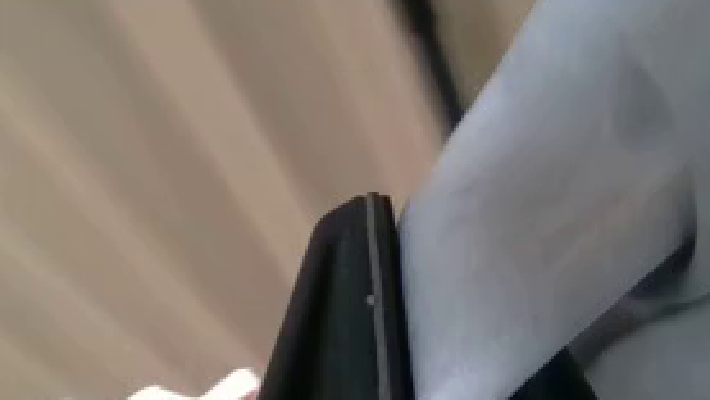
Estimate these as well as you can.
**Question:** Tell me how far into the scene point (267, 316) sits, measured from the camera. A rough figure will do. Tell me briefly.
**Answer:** I'd say 121 centimeters.

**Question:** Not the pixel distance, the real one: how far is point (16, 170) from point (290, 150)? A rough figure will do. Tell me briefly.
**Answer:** Looks like 34 centimeters.

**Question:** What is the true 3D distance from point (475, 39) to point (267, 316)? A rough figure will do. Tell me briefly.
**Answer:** Around 54 centimeters, point to point.

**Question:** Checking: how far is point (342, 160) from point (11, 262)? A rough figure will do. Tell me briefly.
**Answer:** Close to 49 centimeters.

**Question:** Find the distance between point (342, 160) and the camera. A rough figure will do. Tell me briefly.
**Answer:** Looks like 98 centimeters.

